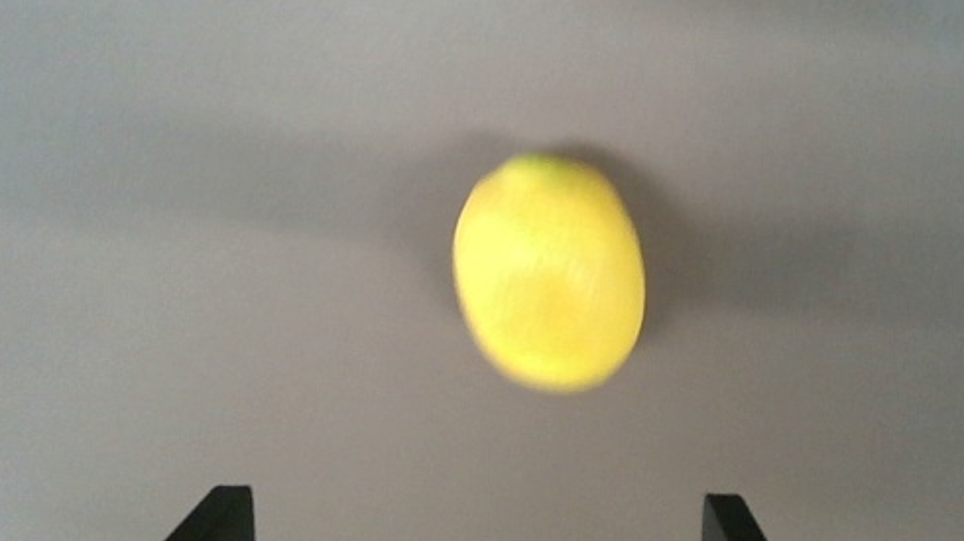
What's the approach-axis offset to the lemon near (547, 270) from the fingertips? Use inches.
3 inches in the pointing direction.

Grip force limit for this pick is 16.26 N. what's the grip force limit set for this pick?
The grip force limit is 16.26 N.

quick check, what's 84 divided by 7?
84 divided by 7 is 12.

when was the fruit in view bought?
The photo can't show when it was bought, so I can't tell.

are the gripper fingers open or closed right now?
The gripper fingers are open, with a wide gap between them.

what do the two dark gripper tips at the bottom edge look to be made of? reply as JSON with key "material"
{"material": "probably black plastic or rubber"}

